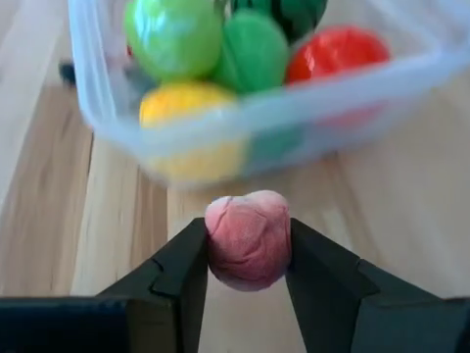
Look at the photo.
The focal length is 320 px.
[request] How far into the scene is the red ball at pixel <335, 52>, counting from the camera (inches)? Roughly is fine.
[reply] Around 6 in.
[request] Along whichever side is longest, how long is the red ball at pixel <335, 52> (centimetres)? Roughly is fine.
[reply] Around 5 cm.
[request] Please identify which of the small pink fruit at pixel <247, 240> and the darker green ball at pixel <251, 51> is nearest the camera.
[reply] The small pink fruit.
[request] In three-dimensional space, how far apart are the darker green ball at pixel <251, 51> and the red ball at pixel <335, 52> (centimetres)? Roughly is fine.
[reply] Around 4 cm.
